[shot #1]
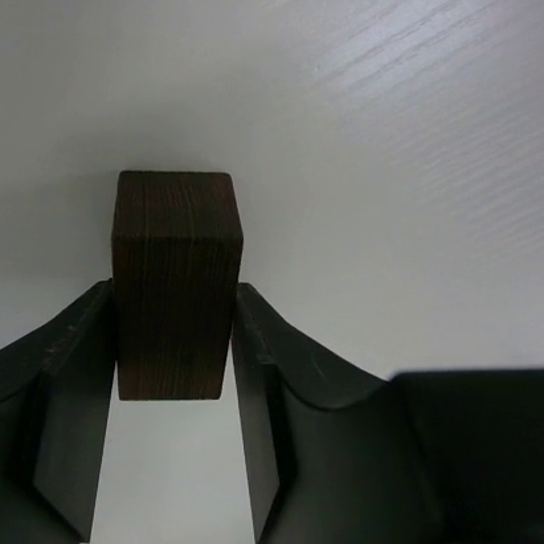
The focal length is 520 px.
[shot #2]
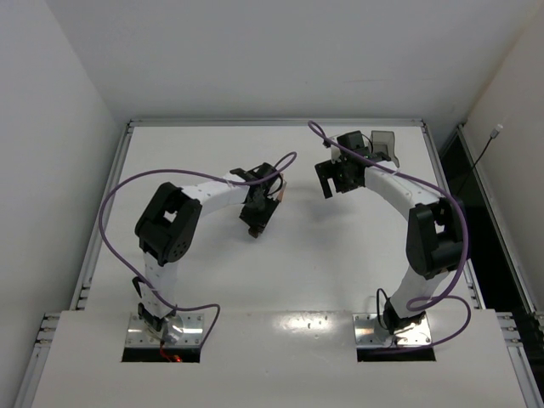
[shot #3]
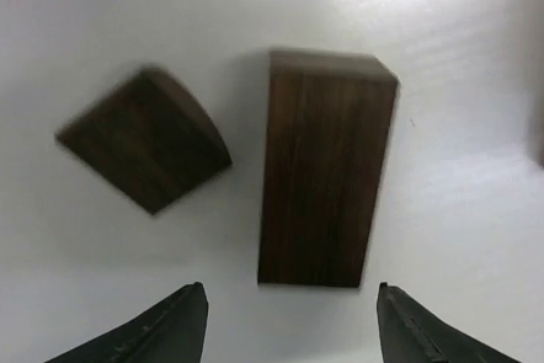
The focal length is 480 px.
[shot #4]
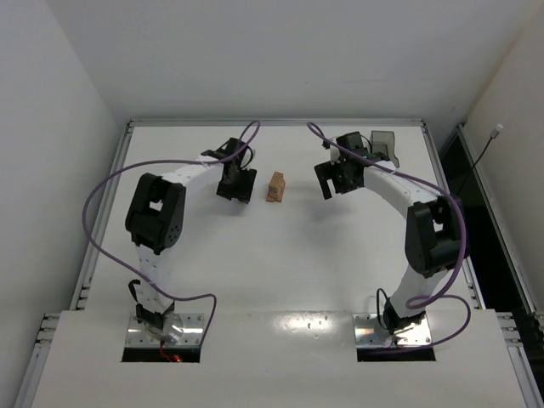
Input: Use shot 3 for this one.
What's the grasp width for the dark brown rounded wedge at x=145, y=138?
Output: It measures about 3.2 cm.
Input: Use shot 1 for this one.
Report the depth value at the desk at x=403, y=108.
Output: Around 13.0 cm.
